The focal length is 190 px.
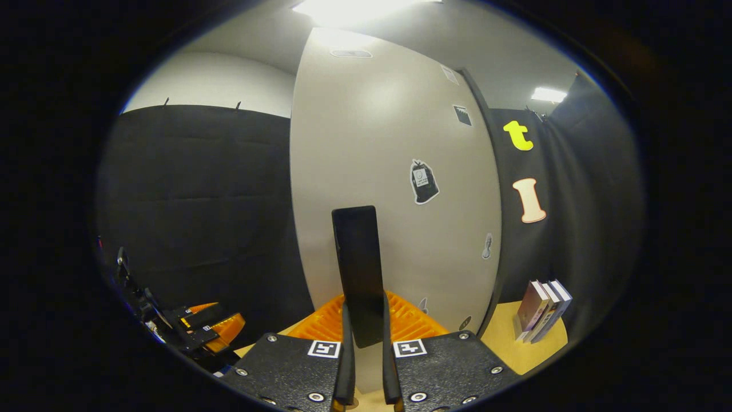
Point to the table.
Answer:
[514, 349]

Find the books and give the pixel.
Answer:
[540,308]

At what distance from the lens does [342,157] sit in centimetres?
16.5

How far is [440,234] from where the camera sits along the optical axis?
212mm

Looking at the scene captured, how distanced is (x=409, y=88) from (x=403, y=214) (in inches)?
7.93

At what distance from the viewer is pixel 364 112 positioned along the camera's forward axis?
17.7cm

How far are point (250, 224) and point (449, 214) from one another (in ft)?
2.917

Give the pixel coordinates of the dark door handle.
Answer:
[358,268]

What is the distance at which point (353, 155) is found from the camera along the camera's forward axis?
0.557ft

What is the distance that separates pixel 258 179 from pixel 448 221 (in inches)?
37.05

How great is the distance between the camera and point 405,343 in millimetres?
70

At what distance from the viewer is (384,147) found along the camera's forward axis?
18.4 centimetres

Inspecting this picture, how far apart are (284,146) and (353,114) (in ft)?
3.308

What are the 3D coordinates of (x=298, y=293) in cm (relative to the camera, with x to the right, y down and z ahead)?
(-40.5, 56.3, 92.8)

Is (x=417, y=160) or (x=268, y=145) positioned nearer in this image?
(x=417, y=160)

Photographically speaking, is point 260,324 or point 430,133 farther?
point 260,324

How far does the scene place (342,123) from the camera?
0.544 feet

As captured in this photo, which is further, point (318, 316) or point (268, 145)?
point (268, 145)

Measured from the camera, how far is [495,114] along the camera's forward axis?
2.965 feet

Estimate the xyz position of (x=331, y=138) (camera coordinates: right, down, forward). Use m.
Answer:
(-0.033, -0.077, 0.161)
